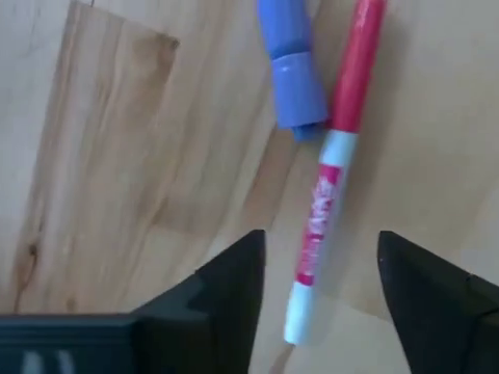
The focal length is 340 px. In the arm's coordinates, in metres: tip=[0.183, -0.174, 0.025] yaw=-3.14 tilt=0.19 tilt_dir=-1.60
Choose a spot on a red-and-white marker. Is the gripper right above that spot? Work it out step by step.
Red-and-white marker: pixel (324, 187)
Spot straight below the gripper: (322, 230)
Offset right in the image ≈ 0.000 m
Offset up in the image ≈ 0.017 m
Image right, in the arm's axes = (cos(yaw), sin(yaw)) = (cos(-3.14), sin(-3.14)) = (-1.000, -0.002)
Image up, in the arm's axes = (-sin(yaw), cos(yaw)) = (0.002, -1.000)
Move = offset right × image right + offset up × image up = 0.000 × (-1.000, -0.002) + 0.017 × (0.002, -1.000) = (0.000, -0.017) m
New position = tip + move = (0.183, -0.174) + (0.000, -0.017) = (0.183, -0.191) m
Distance to move = √(0.000² + (-0.017)²) = 0.017 m
Lined up (within 0.02 m)? 0.017 < 0.02, so yes
